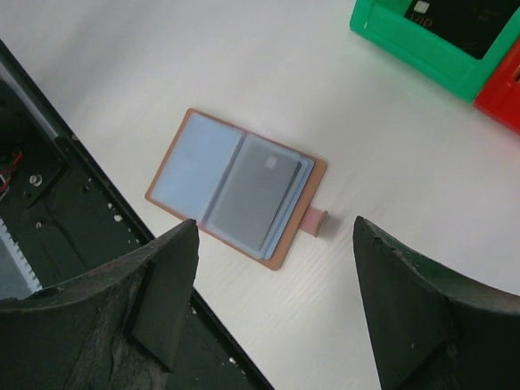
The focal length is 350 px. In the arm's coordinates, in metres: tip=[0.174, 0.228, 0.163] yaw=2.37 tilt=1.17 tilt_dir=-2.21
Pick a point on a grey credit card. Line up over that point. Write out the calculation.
Grey credit card: pixel (262, 173)
Going straight down, the gripper lands at: (334, 251)
Gap right in the picture ~ -0.059 m
Gap up in the picture ~ 0.069 m
Picture right, in the arm's axes = (cos(yaw), sin(yaw)) = (cos(2.37), sin(2.37)) = (-0.717, 0.697)
Picture up, in the arm's axes = (-sin(yaw), cos(yaw)) = (-0.697, -0.717)
Move = gap right * picture right + gap up * picture up = -0.059 * (-0.717, 0.697) + 0.069 * (-0.697, -0.717) = (-0.006, -0.091) m
Target = tip + move = (0.174, 0.228) + (-0.006, -0.091) = (0.168, 0.137) m
Distance to move = sqrt((-0.006)**2 + (-0.091)**2) = 0.091 m
Lined up before moving (within 0.02 m)? 0.091 >= 0.02, so no
